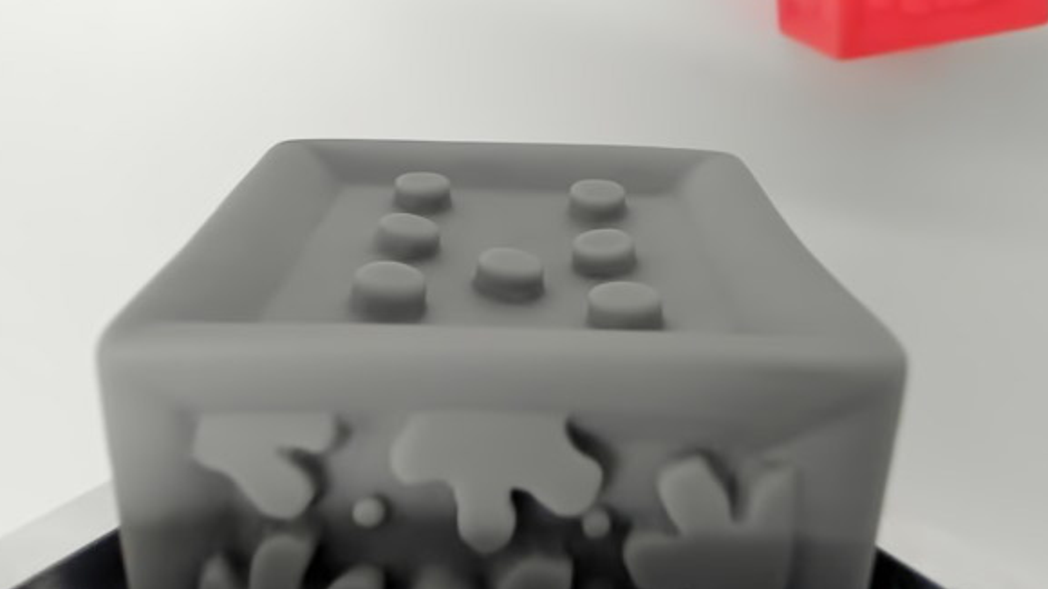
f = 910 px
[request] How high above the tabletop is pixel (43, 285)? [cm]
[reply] approximately 0.0 cm
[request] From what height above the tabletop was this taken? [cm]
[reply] approximately 28.8 cm
